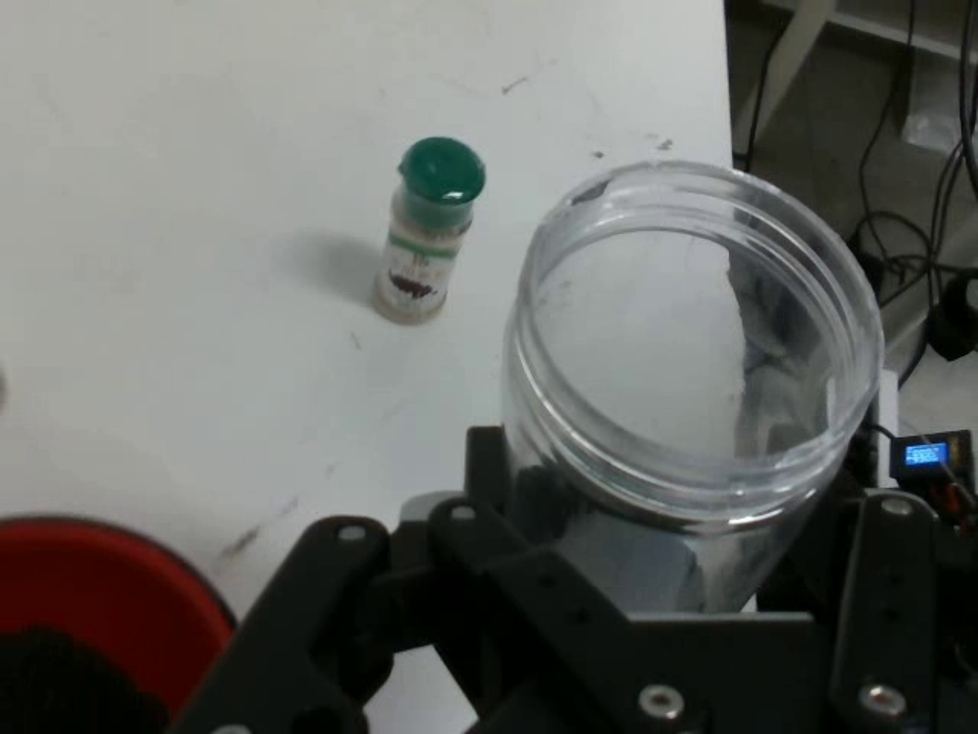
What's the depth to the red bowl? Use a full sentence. The red bowl appears at a camera distance of 35 centimetres.
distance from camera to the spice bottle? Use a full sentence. The distance from the camera to the spice bottle comes out to 39 centimetres.
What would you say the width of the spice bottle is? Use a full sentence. The span of the spice bottle from edge to edge is 3 centimetres.
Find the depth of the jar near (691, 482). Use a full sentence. The range from the camera to the jar near (691, 482) is 15 centimetres.
